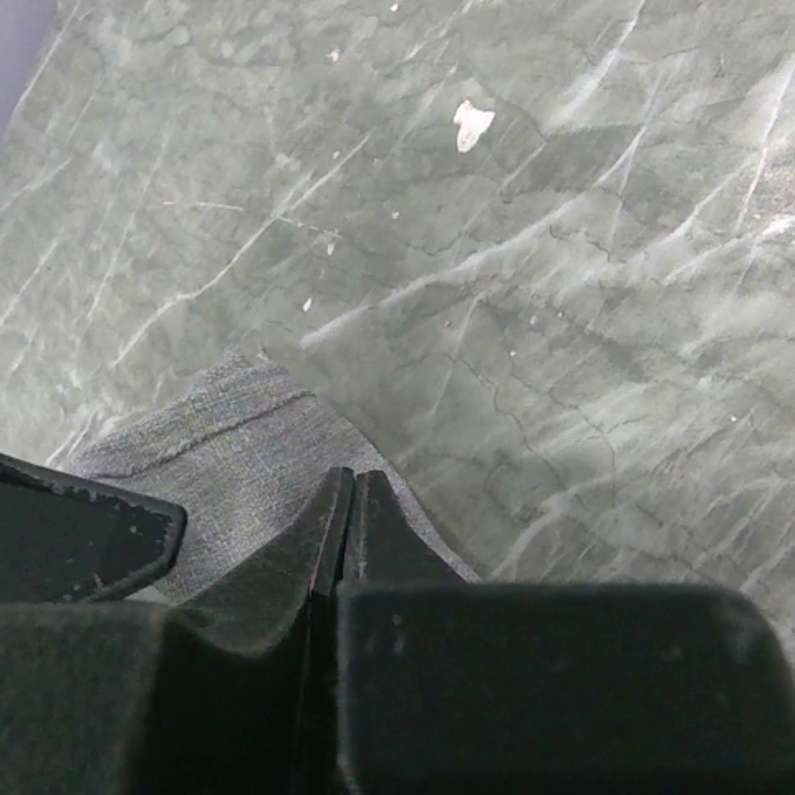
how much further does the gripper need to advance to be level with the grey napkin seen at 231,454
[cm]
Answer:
2.1
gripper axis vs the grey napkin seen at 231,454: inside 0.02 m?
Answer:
no
